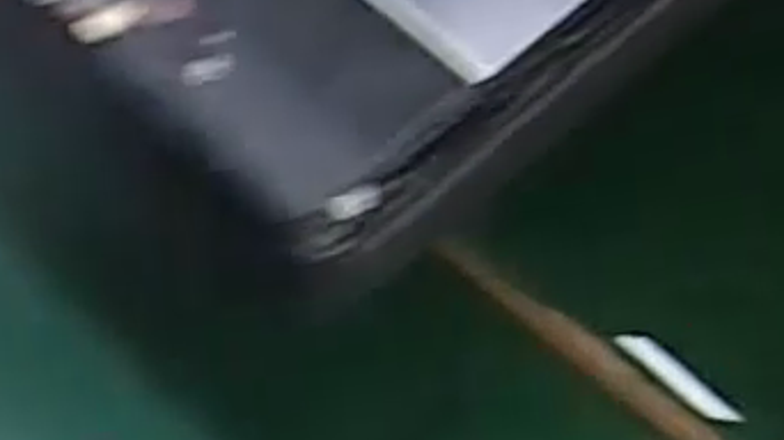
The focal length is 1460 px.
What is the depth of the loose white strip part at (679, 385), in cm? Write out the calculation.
Edge pixels: (624, 334), (731, 425)
True size ≈ 3.3 cm
Size in pixels = √((731 − 624)² + (425 − 334)²) = 140 px
Depth = focal length × true size / size in pixels = 1460 × 3.3 / 140 = 34.4 cm
